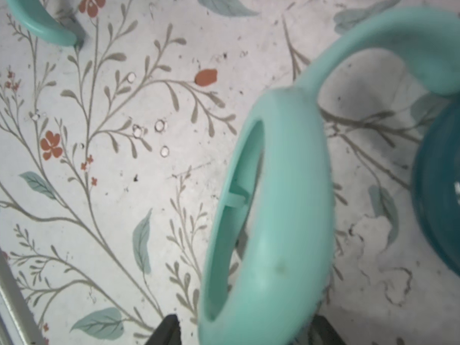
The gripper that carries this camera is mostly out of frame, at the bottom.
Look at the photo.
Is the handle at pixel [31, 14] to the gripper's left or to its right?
left
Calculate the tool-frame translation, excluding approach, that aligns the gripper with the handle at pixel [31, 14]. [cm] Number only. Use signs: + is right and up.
(-10.3, 10.2)
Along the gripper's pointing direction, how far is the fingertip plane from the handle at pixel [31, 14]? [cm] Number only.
7.9
